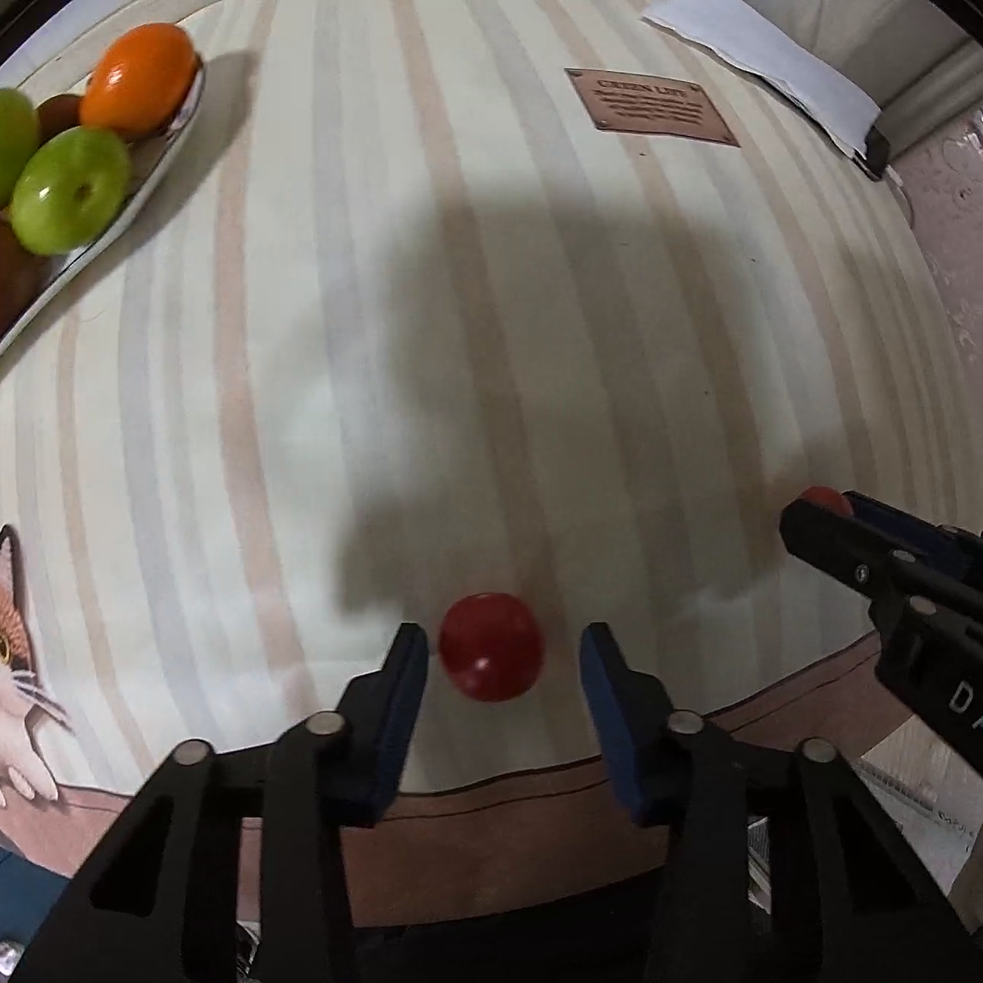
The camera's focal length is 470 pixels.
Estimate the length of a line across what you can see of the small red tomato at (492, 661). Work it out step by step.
Real size ≈ 3.2 cm
Opposite edges: (488, 593), (495, 703)
Size in the image = √((495 - 488)² + (703 - 593)²) = 110 px
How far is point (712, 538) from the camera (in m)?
0.145
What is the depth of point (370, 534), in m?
0.136
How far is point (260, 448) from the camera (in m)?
0.132
